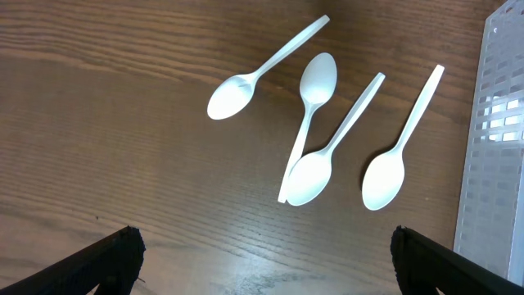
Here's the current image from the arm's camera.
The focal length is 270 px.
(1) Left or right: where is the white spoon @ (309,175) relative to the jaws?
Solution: right
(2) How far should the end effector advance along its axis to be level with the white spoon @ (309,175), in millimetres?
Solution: 166
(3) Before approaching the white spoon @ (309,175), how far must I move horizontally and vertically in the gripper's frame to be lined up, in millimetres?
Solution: right by 48; down by 76
